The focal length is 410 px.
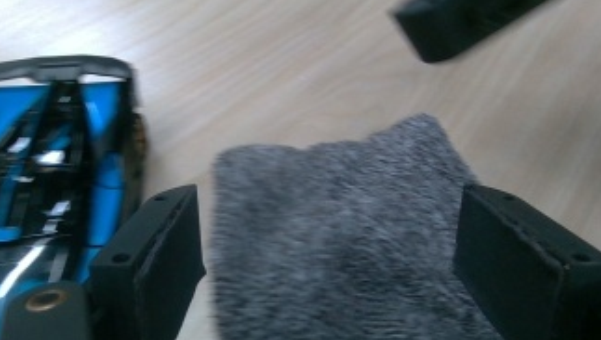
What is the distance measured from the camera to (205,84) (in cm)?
21.7

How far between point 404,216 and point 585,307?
0.107 meters

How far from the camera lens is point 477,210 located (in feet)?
0.302

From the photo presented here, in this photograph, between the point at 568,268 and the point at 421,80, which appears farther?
the point at 421,80

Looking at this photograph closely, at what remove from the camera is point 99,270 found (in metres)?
0.065

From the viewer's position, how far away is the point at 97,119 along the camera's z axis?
159 mm

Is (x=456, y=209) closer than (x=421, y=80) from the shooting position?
Yes

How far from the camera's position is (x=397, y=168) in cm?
19.0

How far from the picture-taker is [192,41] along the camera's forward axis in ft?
0.785

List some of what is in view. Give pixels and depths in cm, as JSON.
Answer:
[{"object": "cloth", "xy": [341, 270], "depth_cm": 15.6}]

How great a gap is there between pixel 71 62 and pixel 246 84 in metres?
0.084

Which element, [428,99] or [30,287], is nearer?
[30,287]

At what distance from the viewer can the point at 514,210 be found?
85 millimetres

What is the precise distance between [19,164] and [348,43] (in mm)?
185

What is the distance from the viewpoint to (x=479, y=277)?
0.091 metres

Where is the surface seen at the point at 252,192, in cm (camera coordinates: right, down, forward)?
(-2.1, 1.0, 17.4)

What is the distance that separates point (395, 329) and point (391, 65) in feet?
0.511

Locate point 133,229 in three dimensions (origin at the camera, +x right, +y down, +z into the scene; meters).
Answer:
(-0.032, 0.012, 0.077)
